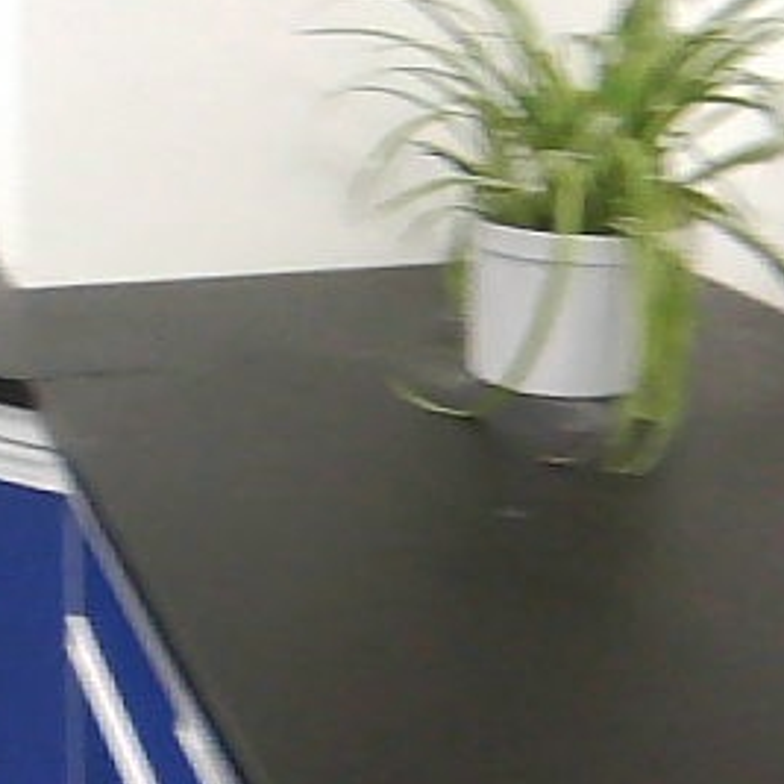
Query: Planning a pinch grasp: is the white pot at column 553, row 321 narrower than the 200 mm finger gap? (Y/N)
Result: Y
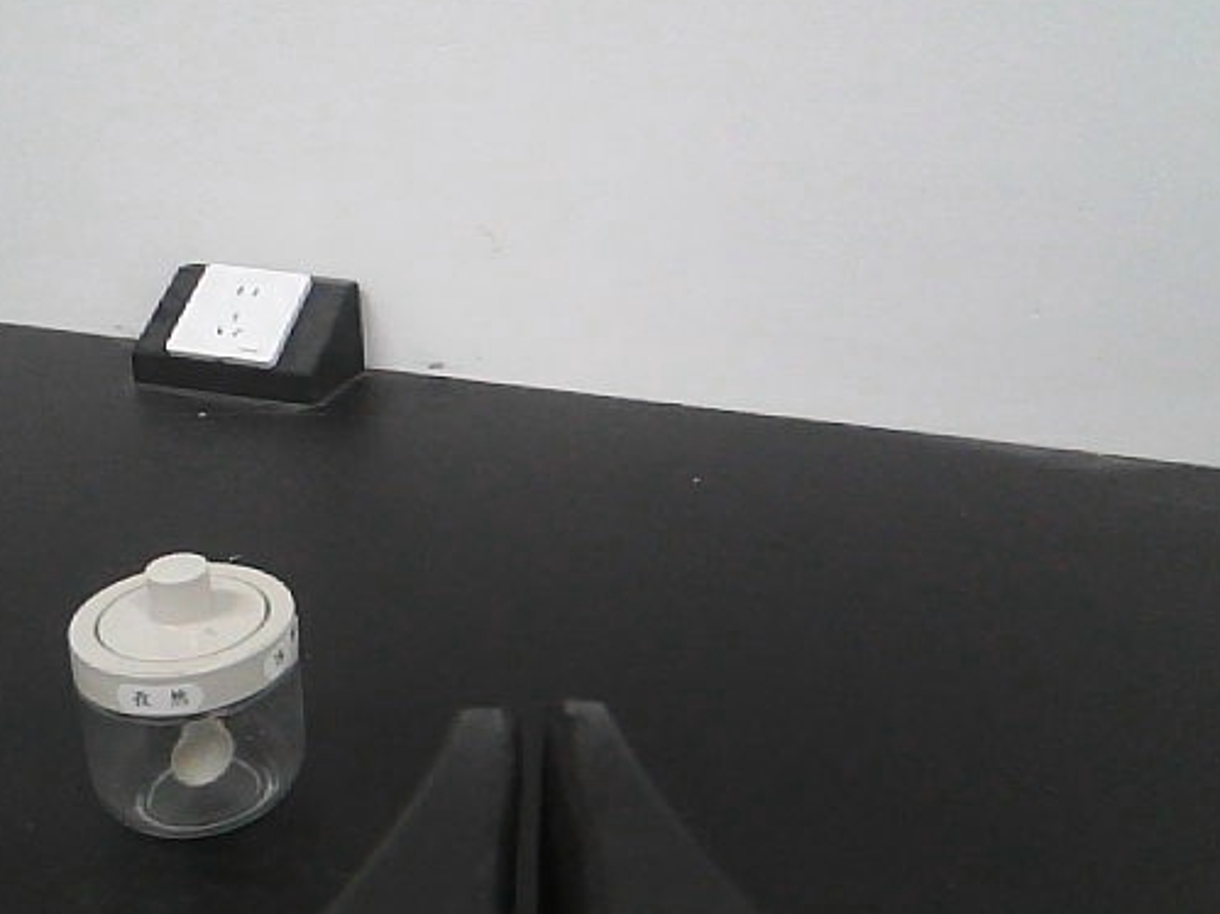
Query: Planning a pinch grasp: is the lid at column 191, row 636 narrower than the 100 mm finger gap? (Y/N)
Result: Y
